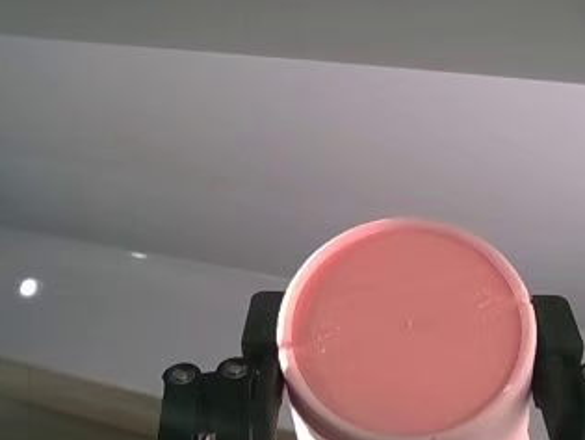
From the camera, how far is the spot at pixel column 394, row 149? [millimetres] 798 millimetres.
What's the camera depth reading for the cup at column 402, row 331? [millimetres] 149 millimetres.
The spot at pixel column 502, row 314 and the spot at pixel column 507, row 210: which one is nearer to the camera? The spot at pixel column 502, row 314.
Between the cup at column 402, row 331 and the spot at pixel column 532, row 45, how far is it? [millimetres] 588 millimetres.
